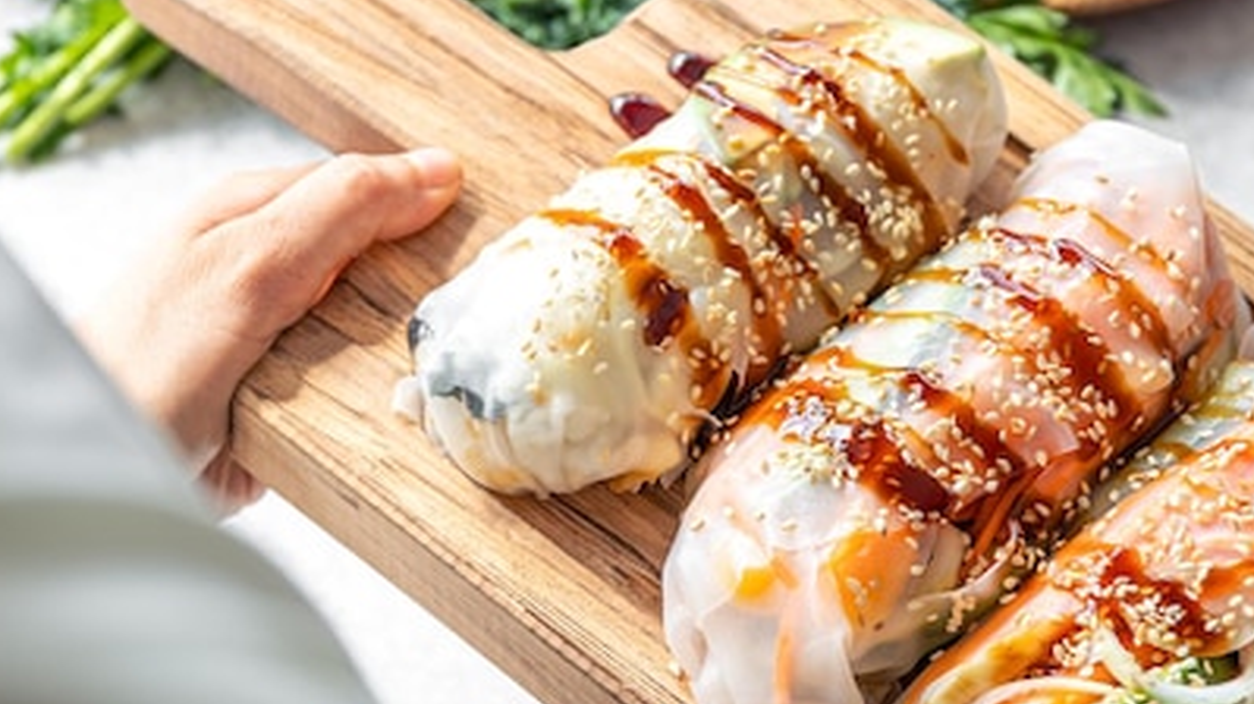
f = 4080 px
Operator: How far apart are the spring roll at (947,438) and the board handle at (334,23) in real space, point to point?
Robot: 0.149 m
Operator: How far away does the spring roll at (947,438) sit from the point where this was shot?
Robot: 0.647 m
Operator: Is the board handle at (334,23) less than 1.1 m out from the lens? Write 1 for yes and 0 for no.
Robot: 1
Operator: please estimate depth for the surface at (828,664)
Robot: 0.629 m
Operator: Depth of the surface at (620,403) from the viewer?
Robot: 0.654 m
Operator: How far into the scene is the surface at (1019,617), counting from the camera?
Robot: 0.638 m
Operator: Depth to the surface at (287,275), please.
Robot: 0.681 m
